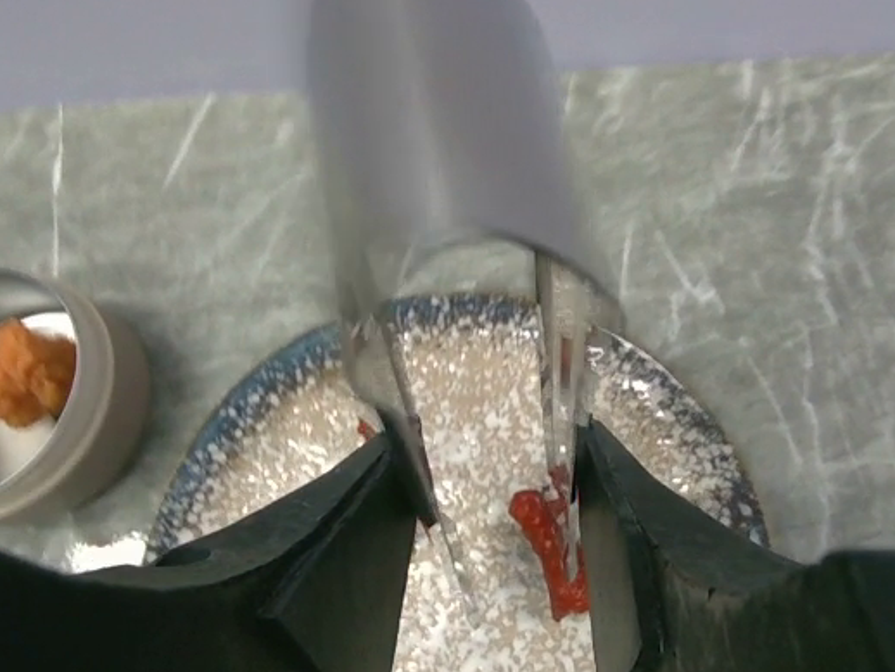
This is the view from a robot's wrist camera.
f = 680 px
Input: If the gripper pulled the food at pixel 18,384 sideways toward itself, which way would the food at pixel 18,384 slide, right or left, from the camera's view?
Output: right
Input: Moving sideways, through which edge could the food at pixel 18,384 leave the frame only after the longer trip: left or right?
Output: right
